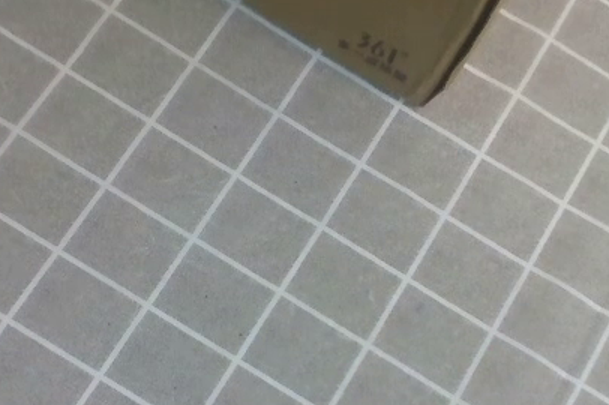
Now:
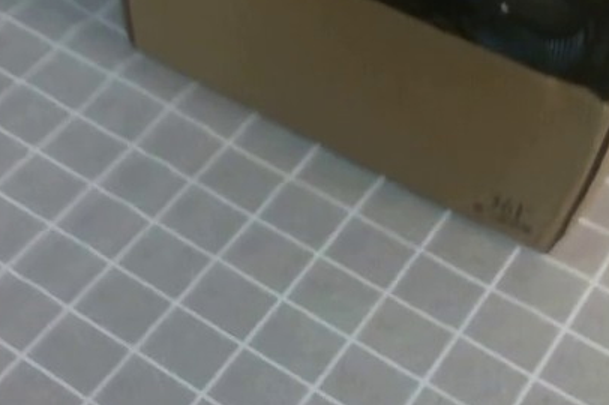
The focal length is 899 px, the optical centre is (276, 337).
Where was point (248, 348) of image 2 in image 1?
[63, 255]
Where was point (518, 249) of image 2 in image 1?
[395, 111]
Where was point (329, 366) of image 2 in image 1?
[165, 276]
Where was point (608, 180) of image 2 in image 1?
[505, 15]
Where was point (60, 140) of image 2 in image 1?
out of view
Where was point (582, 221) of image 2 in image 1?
[470, 69]
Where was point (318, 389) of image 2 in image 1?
[152, 305]
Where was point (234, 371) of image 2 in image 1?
[48, 286]
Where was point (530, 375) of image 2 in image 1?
[402, 277]
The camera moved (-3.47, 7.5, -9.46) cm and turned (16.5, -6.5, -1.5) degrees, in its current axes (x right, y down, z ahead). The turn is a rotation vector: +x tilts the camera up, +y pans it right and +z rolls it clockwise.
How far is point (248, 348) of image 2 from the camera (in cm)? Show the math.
Same point in image 1: (63, 255)
Lens distortion: small
Corrected for the turn = (63, 255) rotated by (-16.5, 6.5, 1.5) degrees = (165, 511)
Shift in y = 511 - 348 = 163 px
Pixels from centre = 511 - 337 = 174 px
Depth = (focal length * move down - pixels from centre * move ahead) / shift = (899 * 7.5 - 174 * (-9.46)) / 163 = (6742.5 - (-1646.04)) / 163 = 8388.54 / 163 = 51.5 cm
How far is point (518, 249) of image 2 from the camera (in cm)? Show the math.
Same point in image 1: (395, 111)
Lens distortion: small
Corrected for the turn = (395, 111) rotated by (-16.5, 6.5, 1.5) degrees = (499, 377)
Shift in y = 377 - 249 = 128 px
Pixels from centre = 377 - 337 = 40 px
Depth = (focal length * move down - pixels from centre * move ahead) / shift = (899 * 7.5 - 40 * (-9.46)) / 128 = (6742.5 - (-378.4)) / 128 = 7120.9 / 128 = 55.6 cm
